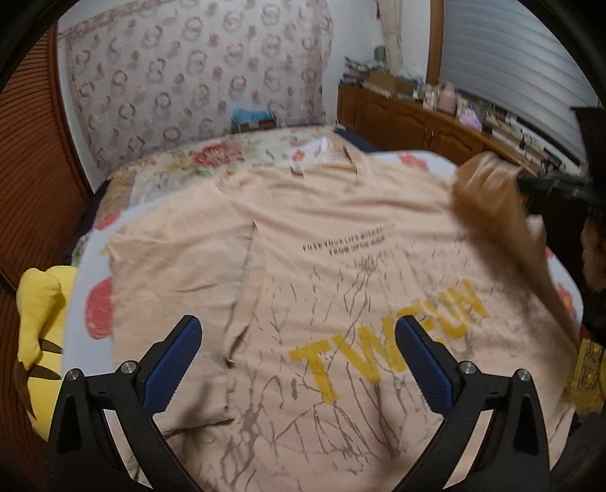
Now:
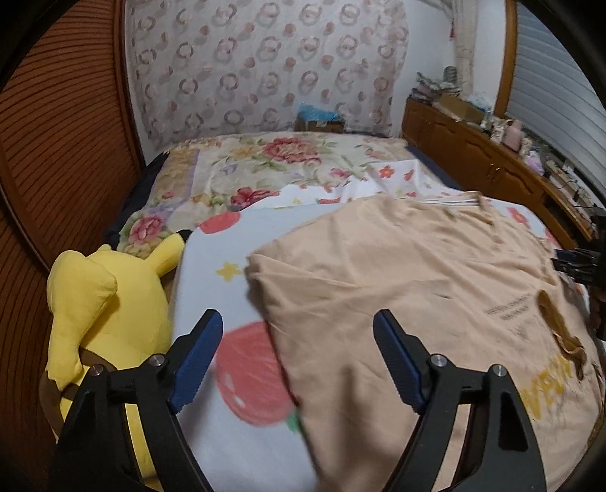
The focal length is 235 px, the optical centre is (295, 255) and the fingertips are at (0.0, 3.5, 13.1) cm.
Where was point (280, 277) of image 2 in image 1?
[116, 244]
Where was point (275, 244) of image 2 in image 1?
[126, 225]
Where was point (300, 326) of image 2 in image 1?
[121, 271]
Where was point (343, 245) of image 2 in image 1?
[169, 216]
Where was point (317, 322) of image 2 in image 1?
[130, 267]
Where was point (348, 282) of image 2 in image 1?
[160, 239]
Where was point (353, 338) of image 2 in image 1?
[150, 275]
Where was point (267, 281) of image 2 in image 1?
[112, 248]
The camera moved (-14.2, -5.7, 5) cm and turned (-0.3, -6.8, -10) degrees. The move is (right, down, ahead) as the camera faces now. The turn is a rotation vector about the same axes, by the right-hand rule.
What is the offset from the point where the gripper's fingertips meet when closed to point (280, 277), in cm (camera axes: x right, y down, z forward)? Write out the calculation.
In image 1: (116, 244)
Lens distortion: too large to triangulate
Depth by eye ≈ 16.1 cm
Right of the camera = (x - centre x) · depth / focal length = (280 - 295) · 16.1 / 235 = -1.0 cm
Down from the camera = (y - centre y) · depth / focal length = (277 - 255) · 16.1 / 235 = 1.5 cm
From the fingertips = (right, down, depth) - fingertips = (-1.0, 1.5, 16.1) - (0.0, 3.5, 13.1) = (-1.0, -2.0, 3.0) cm
Between the fingers? no
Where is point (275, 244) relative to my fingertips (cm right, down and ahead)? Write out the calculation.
In image 1: (126, 225)
Lens distortion: too large to triangulate
Depth by eye ≈ 18.6 cm
Right of the camera = (x - centre x) · depth / focal length = (275 - 295) · 18.6 / 235 = -1.6 cm
Down from the camera = (y - centre y) · depth / focal length = (244 - 255) · 18.6 / 235 = -0.9 cm
From the fingertips = (right, down, depth) - fingertips = (-1.6, -0.9, 18.6) - (0.0, 3.5, 13.1) = (-1.6, -4.4, 5.5) cm
Between the fingers? no
